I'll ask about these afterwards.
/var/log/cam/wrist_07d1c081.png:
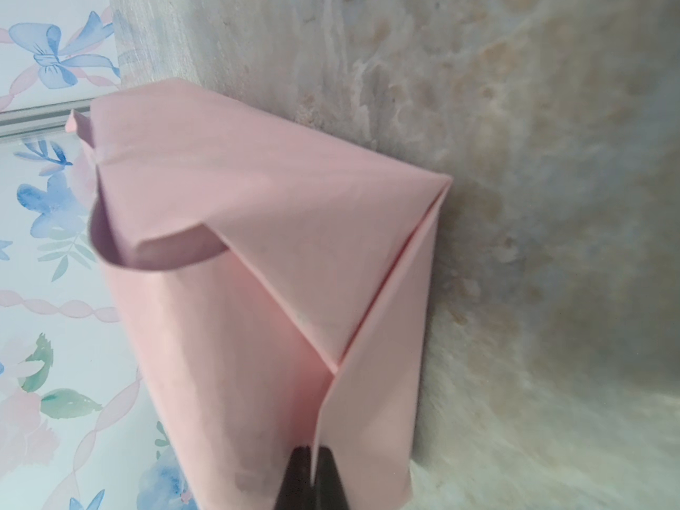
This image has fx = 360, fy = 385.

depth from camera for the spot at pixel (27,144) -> 23.7 in
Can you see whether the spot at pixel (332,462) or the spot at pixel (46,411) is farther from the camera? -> The spot at pixel (46,411)
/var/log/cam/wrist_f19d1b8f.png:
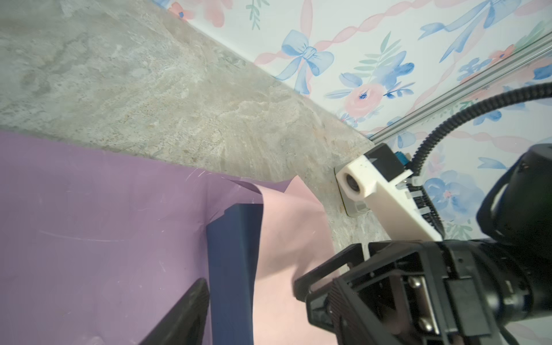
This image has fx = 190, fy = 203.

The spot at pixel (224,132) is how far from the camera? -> 11.9 in
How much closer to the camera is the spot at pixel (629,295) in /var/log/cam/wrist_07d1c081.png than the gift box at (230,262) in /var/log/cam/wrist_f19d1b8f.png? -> 4.1 in
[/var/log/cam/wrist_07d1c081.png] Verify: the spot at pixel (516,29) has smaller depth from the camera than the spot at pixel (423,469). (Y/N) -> Y
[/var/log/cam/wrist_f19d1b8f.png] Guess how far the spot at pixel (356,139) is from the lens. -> 26.6 in
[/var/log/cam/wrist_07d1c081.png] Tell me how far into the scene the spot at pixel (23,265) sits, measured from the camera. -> 22.3 in
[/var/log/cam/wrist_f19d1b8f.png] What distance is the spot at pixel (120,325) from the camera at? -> 6.1 in
